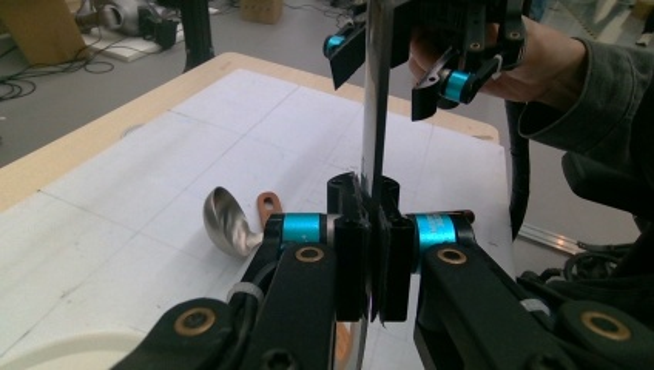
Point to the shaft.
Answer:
(375, 114)

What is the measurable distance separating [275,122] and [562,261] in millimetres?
1322

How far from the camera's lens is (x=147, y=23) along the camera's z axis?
209.3cm

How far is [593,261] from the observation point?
45.34 inches

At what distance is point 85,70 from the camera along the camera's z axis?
6.017 feet

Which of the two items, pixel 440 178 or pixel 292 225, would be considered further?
pixel 440 178

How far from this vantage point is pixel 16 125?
4.640 feet

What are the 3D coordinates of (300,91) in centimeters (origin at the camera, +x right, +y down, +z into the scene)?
(-5.0, -16.7, 60.4)

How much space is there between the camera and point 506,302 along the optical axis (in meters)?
0.057

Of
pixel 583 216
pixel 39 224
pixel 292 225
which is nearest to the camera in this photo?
pixel 292 225

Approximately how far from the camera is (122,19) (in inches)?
81.20

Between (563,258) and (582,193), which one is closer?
(582,193)

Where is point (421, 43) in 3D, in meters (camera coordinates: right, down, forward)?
(0.074, -0.110, 0.260)

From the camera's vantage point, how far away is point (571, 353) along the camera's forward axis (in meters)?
0.051

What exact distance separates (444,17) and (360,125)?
0.313 m

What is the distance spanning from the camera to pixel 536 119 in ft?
1.069

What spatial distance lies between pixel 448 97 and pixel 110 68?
220.1cm

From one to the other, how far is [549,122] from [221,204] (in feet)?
1.064
